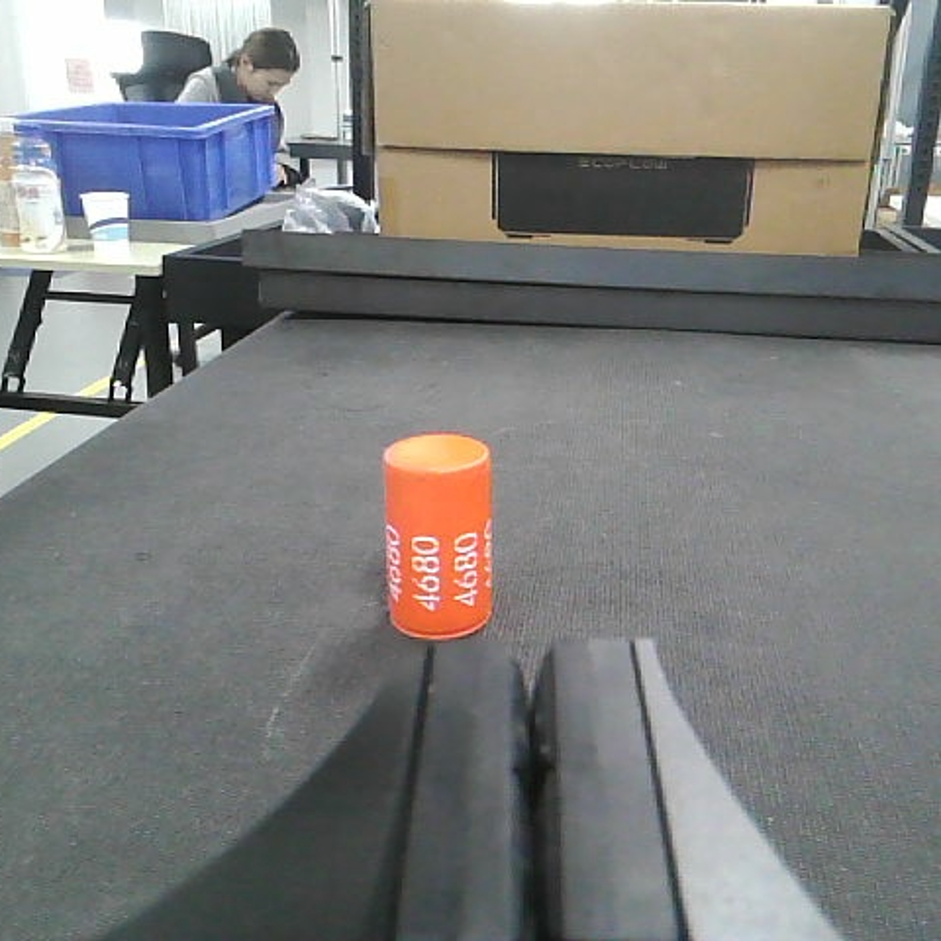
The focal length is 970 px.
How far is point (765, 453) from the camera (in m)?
0.637
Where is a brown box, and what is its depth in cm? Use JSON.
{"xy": [626, 122], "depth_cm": 89.5}
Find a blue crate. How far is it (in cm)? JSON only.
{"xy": [148, 157], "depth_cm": 152.6}
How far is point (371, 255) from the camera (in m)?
0.933
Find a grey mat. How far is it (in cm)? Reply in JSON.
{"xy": [849, 547], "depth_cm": 51.4}
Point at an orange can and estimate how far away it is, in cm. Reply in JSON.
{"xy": [440, 536], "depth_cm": 40.4}
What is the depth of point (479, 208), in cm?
93.4
